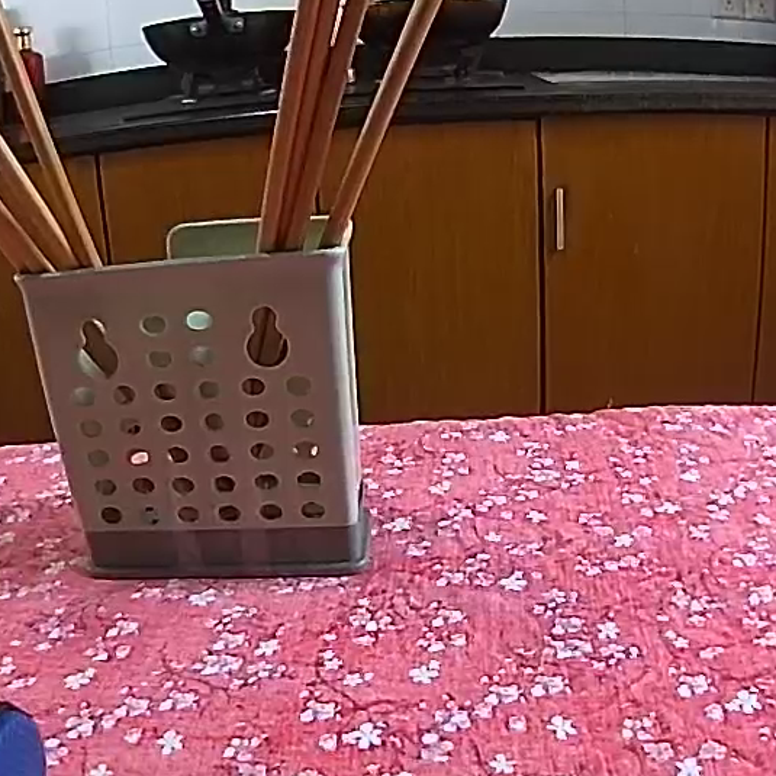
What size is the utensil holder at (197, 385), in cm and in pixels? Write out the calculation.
Actual span ≈ 14.7 cm
Edges: (179, 228), (207, 574)
Span in the image = √((207 − 179)² + (574 − 228)²) = 347 px
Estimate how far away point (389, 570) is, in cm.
37.3
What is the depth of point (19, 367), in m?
1.51
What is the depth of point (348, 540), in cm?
37.0
